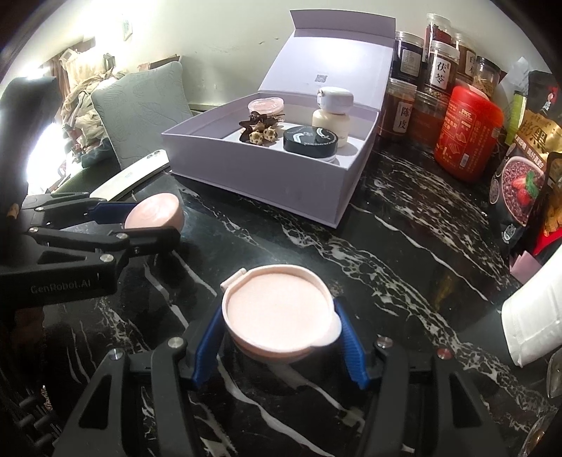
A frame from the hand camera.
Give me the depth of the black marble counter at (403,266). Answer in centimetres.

Around 15.9 centimetres.

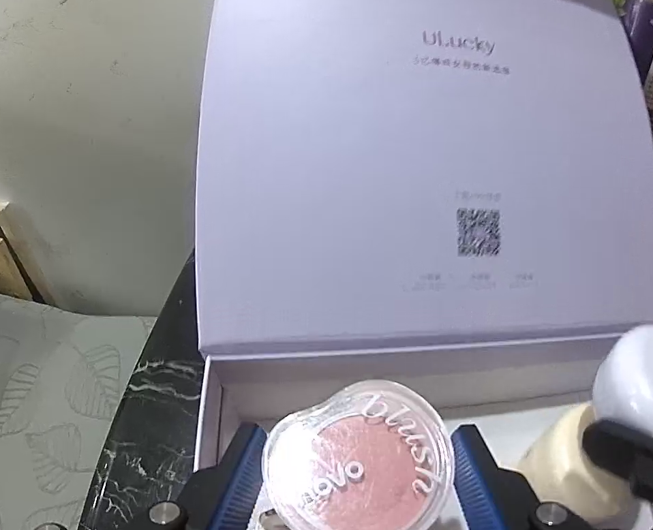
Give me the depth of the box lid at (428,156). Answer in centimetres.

Around 16.3 centimetres.

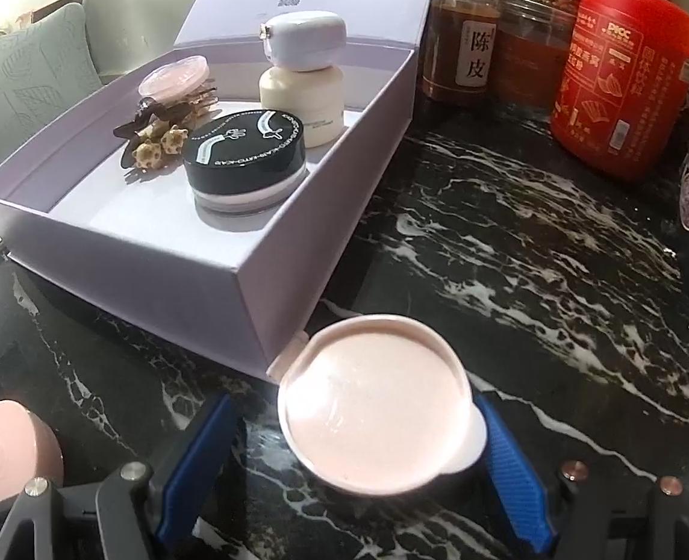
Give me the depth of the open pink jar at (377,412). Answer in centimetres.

Around 10.5 centimetres.

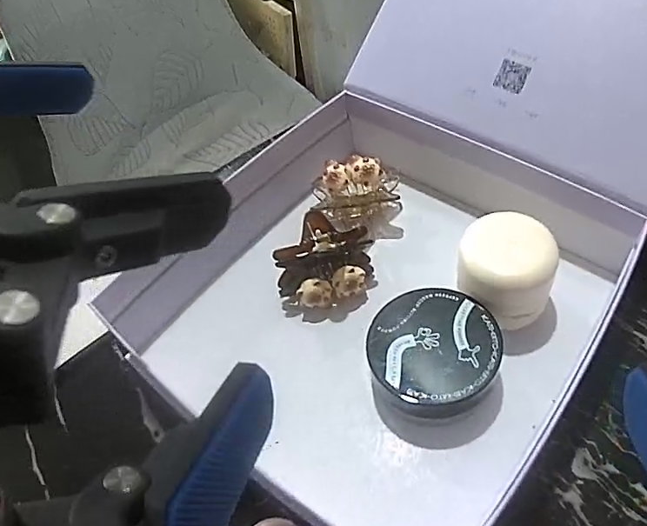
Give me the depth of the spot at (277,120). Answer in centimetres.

Around 91.7 centimetres.

